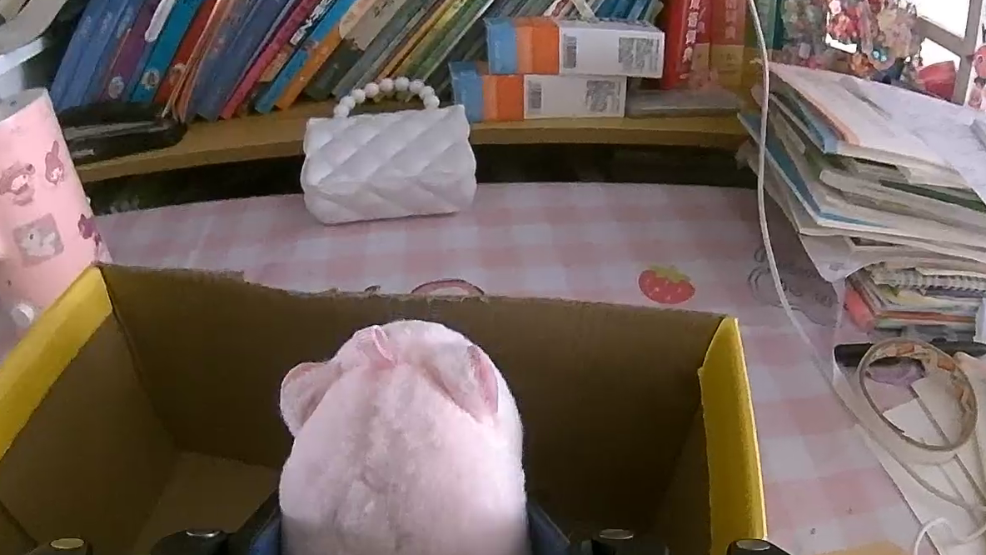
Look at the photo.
Jaw opening for the white quilted handbag @ x=388, y=172?
Approx. 120 mm.
Which is farther away in this picture, the pink plush toy @ x=405, y=472 or the white quilted handbag @ x=388, y=172?
The white quilted handbag.
When you look at this picture and think about how far things are from the camera, which would you say is nearer, the open cardboard box @ x=729, y=388 or the pink checked tablecloth @ x=596, y=238?
The open cardboard box.
